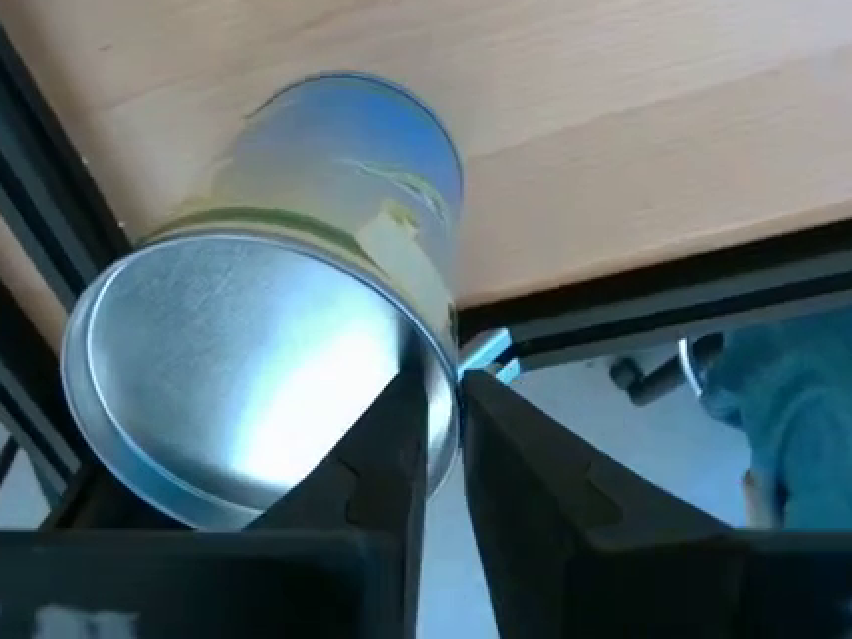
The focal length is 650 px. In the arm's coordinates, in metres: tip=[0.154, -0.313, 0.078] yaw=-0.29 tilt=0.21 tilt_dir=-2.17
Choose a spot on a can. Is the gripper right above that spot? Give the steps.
Can: pixel (241, 329)
Where the gripper would land: (430, 190)
Gap right in the picture: about -0.031 m
Gap up in the picture: about 0.014 m, after correcting for the viewing angle (in raw pixels, the point is below the landing spot)
Picture right, in the arm's axes = (cos(yaw), sin(yaw)) = (cos(-0.29), sin(-0.29)) = (0.958, -0.286)
Picture up, in the arm's axes = (-sin(yaw), cos(yaw)) = (0.286, 0.958)
Move = gap right * picture right + gap up * picture up = -0.031 * (0.958, -0.286) + 0.014 * (0.286, 0.958) = (-0.026, 0.022) m
Target = tip + move = (0.154, -0.313) + (-0.026, 0.022) = (0.128, -0.291) m
Length of the move = sqrt((-0.026)^2 + 0.022^2) = 0.034 m
Lined up (within 0.02 m)? 0.034 >= 0.02, so no
